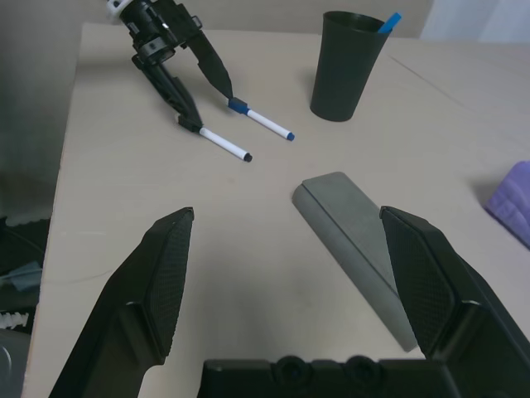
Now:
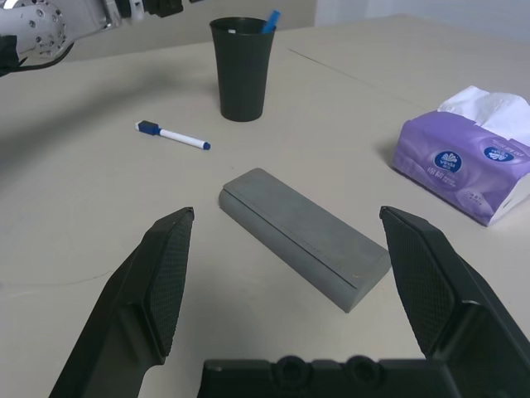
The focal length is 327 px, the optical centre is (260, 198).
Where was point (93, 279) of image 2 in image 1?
hidden
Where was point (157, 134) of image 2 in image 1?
[245, 114]
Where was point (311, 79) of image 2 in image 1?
[410, 93]
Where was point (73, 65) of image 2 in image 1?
hidden
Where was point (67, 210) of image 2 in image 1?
[148, 166]
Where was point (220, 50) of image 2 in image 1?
[330, 43]
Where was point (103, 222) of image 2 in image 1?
[178, 187]
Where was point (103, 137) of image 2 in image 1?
hidden
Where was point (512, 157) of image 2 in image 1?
out of view
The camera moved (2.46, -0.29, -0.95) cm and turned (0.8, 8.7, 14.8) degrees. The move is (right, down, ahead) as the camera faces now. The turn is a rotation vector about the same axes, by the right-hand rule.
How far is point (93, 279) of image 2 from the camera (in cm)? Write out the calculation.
Same point in image 1: hidden, so can't triangulate
Depth by eye ≈ 26.7 cm
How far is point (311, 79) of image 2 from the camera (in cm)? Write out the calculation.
Same point in image 1: (410, 93)
Lens distortion: small
With the camera's turn undone = (410, 93) rotated by (-0.8, -8.7, -14.8) degrees = (325, 76)
Shift in x = 325 − 311 = 14 px
Pixels from centre = 325 − 260 = 65 px
Depth = (focal length × move right − pixels from centre × move ahead) ÷ shift = (327 × 2.46 − 65 × (-0.95)) ÷ 14 = (804.42 − (-61.75)) ÷ 14 = 866.17 ÷ 14 = 61.9 cm
